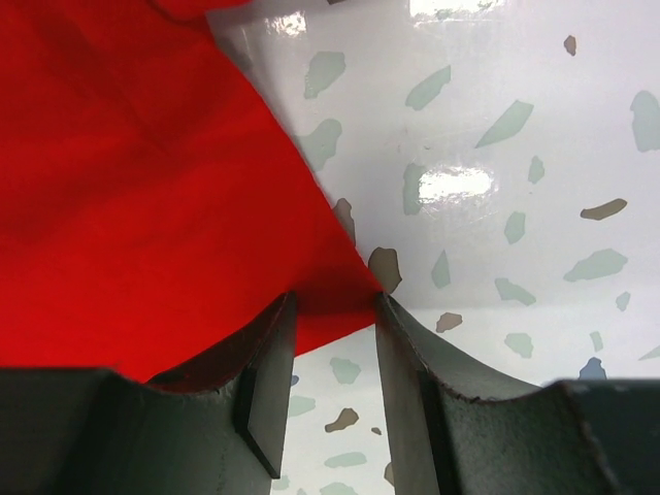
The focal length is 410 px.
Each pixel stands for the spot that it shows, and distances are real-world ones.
Give me the direct distance from point (x=619, y=63) to point (x=15, y=265).
about 8.0 in
Please tell me the depth of point (x=48, y=50) as seen from the camera.
about 4.2 in
Range to point (x=619, y=63)?
about 4.4 in
Taking 7.6 in as the threshold, is point (x=15, y=265) beyond it from the camera?
no
How far from the camera would you say point (x=211, y=165) is?
about 4.8 in
I'm wondering how far point (x=525, y=156) is from point (x=482, y=242).
about 1.2 in
Give me the range from the camera to point (x=525, y=156).
about 4.9 in
Which one is farther, camera-wise: point (x=187, y=50) or point (x=482, y=242)?
point (x=482, y=242)
